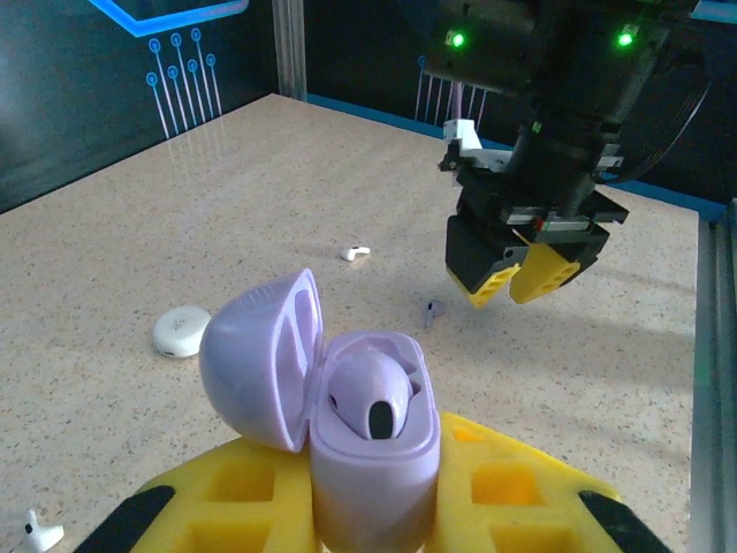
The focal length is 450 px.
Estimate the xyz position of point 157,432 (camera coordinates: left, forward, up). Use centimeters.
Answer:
(15.1, 31.8, -11.2)

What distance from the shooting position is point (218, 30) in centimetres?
67.7

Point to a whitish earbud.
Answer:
(356, 250)

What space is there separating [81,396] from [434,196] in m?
0.430

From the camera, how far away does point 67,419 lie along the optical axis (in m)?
0.321

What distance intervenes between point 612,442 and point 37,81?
66.8 centimetres

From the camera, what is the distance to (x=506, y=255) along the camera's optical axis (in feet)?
0.949

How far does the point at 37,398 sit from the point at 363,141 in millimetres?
522

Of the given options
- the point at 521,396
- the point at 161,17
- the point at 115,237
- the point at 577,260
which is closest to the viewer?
the point at 577,260

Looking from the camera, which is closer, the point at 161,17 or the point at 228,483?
the point at 228,483

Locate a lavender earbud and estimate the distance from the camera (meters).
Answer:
(373, 400), 0.064 meters

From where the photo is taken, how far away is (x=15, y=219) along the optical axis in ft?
1.636

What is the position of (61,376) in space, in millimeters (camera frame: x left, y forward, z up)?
(241, 349, -79)

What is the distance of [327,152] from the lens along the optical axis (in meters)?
0.653

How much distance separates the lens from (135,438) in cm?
31.3

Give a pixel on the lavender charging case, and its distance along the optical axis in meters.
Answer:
[371, 461], 0.059 meters

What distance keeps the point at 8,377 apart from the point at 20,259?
0.521ft

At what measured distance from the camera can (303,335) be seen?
0.086 m

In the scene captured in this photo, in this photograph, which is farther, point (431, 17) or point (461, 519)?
point (431, 17)

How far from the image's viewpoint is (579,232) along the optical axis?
291 mm
